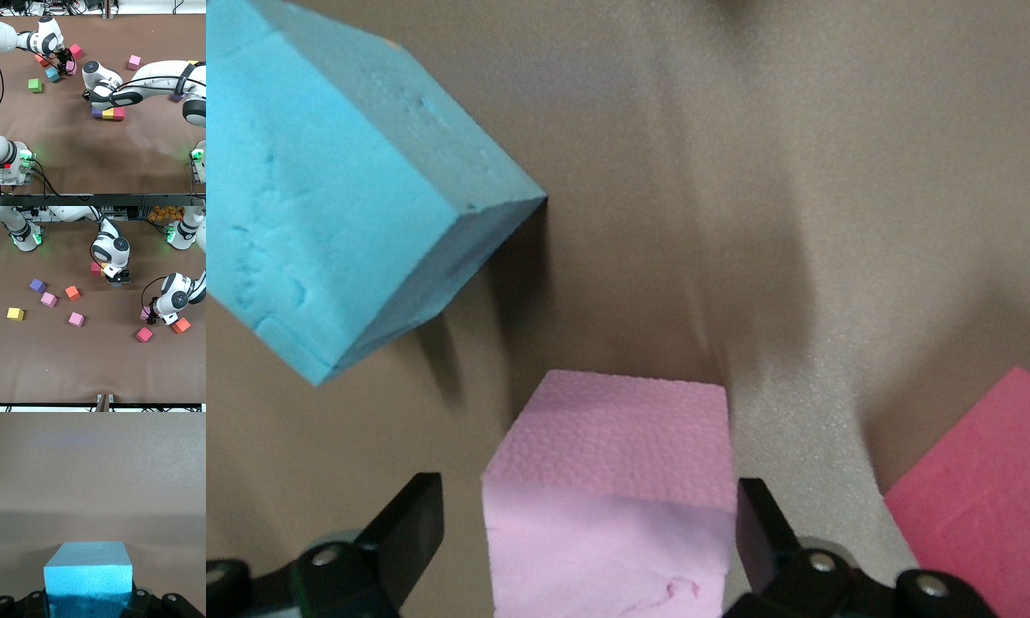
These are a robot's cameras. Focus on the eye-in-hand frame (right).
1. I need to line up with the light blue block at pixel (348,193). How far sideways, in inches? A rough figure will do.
2 to the left
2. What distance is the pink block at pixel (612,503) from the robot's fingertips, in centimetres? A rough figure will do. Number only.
6
